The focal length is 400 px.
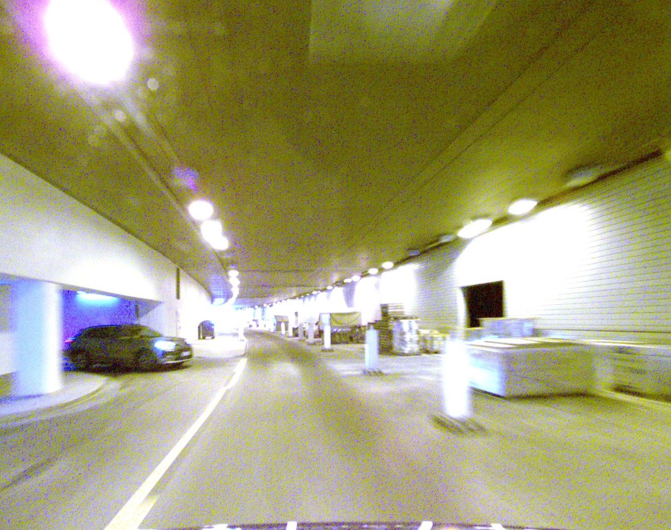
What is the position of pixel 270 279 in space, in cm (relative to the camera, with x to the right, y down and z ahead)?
(-487, 109, 2830)

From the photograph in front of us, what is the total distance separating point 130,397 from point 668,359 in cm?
1018

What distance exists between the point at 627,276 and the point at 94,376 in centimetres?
1410

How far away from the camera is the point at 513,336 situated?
10.9 m

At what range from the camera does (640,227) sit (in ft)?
28.3

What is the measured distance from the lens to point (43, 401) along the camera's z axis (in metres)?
7.05

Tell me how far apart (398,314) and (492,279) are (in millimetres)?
4715

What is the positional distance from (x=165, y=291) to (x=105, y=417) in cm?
1111

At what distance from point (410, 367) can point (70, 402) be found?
942 cm

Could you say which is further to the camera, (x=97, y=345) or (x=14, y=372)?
(x=97, y=345)

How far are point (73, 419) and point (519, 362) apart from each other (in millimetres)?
7873

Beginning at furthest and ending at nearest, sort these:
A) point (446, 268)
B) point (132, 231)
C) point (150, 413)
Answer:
point (446, 268) → point (132, 231) → point (150, 413)

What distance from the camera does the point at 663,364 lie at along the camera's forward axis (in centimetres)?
695

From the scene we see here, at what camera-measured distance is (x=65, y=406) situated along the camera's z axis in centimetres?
683

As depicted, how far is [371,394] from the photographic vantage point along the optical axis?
8367 mm

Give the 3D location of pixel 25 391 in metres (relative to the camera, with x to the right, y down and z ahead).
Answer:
(-6.12, 2.45, 6.95)

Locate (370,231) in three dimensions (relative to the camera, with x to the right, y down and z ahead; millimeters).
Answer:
(997, -1027, 13472)

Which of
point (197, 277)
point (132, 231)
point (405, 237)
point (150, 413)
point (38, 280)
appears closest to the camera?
point (150, 413)

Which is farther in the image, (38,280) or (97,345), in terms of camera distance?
(97,345)

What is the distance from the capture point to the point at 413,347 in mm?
15371

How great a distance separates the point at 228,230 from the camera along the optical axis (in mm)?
12168

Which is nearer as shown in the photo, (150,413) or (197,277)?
(150,413)

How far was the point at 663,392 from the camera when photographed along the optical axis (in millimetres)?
6911
